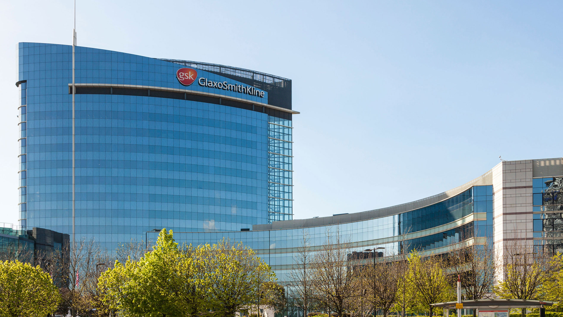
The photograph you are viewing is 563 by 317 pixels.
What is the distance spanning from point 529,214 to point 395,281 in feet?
74.4

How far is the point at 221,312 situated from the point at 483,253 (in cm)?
3287

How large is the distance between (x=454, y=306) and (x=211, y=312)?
21252mm

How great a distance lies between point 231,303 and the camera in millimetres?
50594

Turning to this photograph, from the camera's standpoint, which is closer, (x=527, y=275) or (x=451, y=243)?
(x=527, y=275)

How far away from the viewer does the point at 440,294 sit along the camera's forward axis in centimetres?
6178

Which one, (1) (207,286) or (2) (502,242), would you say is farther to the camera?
(2) (502,242)

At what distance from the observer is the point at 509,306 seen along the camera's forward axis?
3944 cm

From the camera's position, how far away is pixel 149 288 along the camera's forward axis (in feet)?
160

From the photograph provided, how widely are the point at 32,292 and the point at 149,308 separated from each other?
13.7m

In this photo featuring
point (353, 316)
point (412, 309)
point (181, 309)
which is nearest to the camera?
point (181, 309)

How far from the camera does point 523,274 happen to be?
55875 mm

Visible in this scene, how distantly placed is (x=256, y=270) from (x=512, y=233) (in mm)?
35982

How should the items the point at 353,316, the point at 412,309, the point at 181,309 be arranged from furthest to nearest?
the point at 412,309, the point at 353,316, the point at 181,309

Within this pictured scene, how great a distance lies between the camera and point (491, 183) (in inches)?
2965

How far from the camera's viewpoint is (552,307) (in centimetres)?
5856

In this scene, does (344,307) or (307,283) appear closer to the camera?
(344,307)

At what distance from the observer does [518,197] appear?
71062 mm

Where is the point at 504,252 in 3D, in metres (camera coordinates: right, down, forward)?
(27.47, 11.58, 68.50)

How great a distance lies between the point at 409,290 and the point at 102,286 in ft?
112

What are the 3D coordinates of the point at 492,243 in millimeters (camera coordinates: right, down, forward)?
(27711, 11133, 73062)

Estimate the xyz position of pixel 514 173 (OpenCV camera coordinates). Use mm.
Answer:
(29870, 1898, 71375)

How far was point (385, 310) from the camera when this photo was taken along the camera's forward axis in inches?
2340
